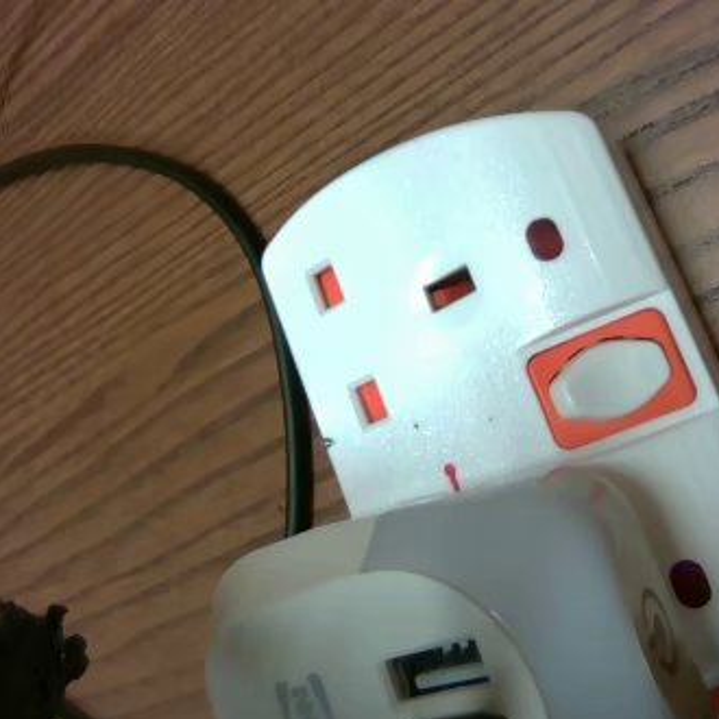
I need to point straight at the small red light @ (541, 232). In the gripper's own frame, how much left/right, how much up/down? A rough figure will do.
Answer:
right by 0.02 meters / up by 0.05 meters
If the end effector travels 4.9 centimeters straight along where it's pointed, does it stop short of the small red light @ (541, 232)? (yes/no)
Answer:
no
